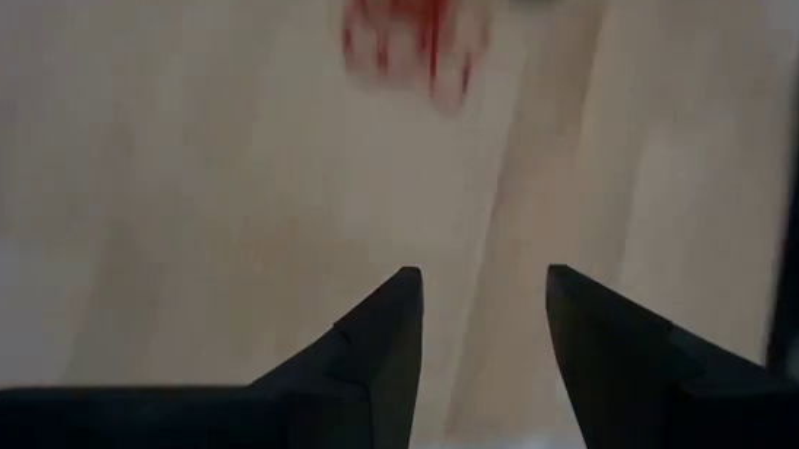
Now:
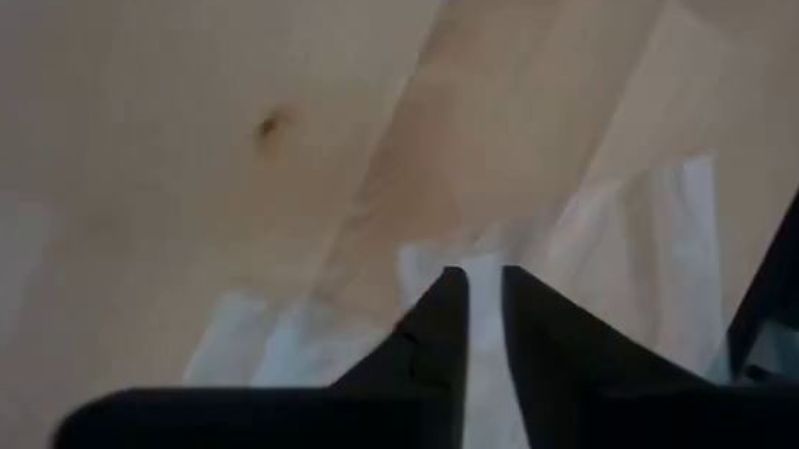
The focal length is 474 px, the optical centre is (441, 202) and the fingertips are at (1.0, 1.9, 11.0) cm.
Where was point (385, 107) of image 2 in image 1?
[470, 276]
